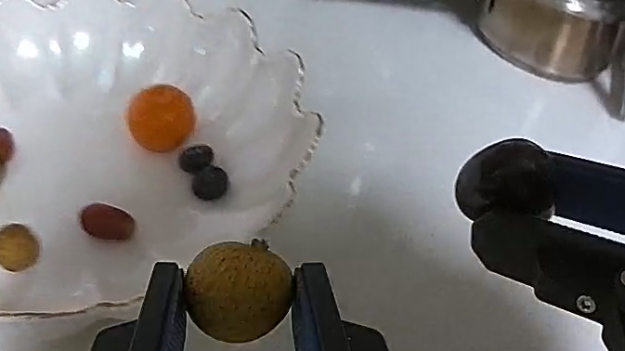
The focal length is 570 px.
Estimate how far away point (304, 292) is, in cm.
11.0
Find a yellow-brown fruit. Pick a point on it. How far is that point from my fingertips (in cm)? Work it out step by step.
Where the fingertips would meet: at (237, 282), depth ~ 13.1 cm
Yellow-brown fruit: at (238, 291), depth ~ 11.2 cm
Ahead = object depth - fingertip depth = 11.2 - 13.1 = -1.9 cm
Right of the fingertips ~ 0.0 cm
Down from the fingertips ~ -0.3 cm
Total distance = sqrt(ahead**2 + right**2 + down**2) = sqrt((-1.9)**2 + 0.0**2 + (-0.3)**2) = 1.9 cm
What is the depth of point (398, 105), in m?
0.44
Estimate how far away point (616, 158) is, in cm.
40.3
